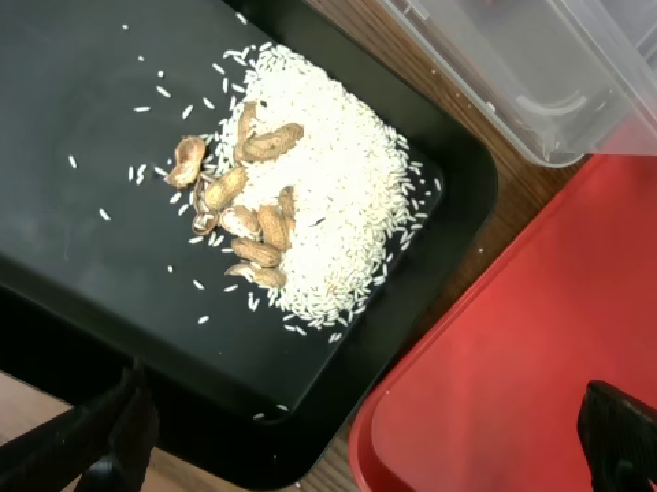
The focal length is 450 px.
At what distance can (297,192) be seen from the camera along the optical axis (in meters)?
0.21

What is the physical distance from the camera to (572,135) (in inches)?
8.84

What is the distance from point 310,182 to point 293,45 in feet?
0.21

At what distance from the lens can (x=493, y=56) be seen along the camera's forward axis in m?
0.22

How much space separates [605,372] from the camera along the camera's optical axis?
0.831 ft

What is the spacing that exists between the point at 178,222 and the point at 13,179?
72 mm

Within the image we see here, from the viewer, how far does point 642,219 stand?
9.45 inches

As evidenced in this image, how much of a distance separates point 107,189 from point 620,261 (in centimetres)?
27.4

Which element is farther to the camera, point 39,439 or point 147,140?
point 147,140

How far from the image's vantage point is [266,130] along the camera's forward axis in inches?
8.08

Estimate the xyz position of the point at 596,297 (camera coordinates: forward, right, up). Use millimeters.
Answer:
(245, 156, -30)

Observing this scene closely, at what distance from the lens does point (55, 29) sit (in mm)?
201

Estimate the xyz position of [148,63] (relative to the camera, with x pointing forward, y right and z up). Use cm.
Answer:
(20.5, -8.0, 8.2)

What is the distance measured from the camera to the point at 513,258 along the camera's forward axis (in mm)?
236

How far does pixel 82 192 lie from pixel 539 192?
22.9 centimetres

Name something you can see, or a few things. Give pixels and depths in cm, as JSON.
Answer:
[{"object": "black tray", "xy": [23, 123], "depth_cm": 20.5}, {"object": "rice", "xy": [319, 205], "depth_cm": 21.1}]

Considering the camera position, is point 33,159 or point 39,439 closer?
point 39,439

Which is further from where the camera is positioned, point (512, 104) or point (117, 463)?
point (512, 104)
